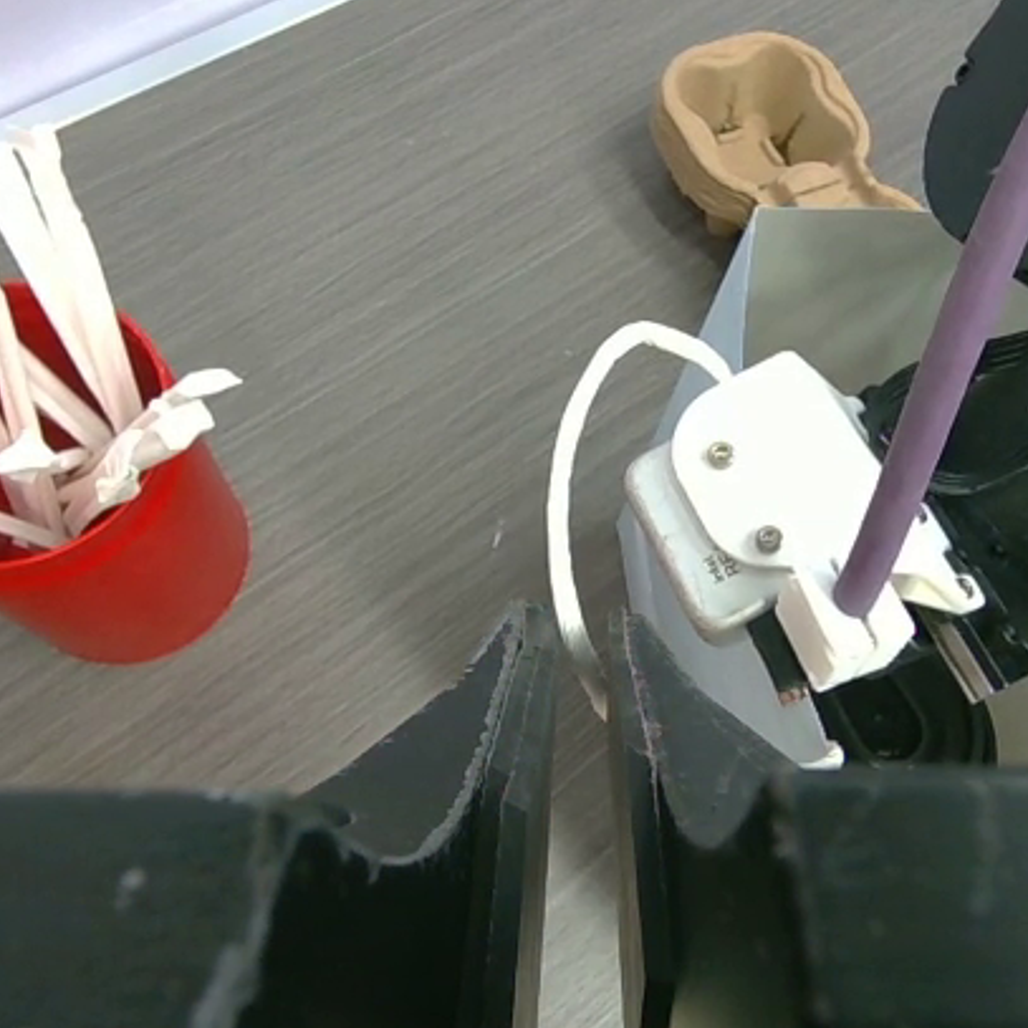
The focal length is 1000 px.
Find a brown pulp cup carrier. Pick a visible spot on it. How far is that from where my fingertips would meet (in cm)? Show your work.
Where the fingertips would meet: at (576, 627), depth ≈ 14.9 cm
Brown pulp cup carrier: at (756, 119), depth ≈ 57.3 cm
Forward = object depth - fingertip depth = 57.3 - 14.9 = 42.4 cm
Right of the fingertips ≈ 9.5 cm
Down from the fingertips ≈ -24.2 cm
Straight-line distance = sqrt(forward^2 + right^2 + down^2) = sqrt(42.4^2 + 9.5^2 + (-24.2)^2) = 49.7 cm
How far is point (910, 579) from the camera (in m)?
0.21
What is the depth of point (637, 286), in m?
0.56
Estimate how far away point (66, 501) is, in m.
0.38
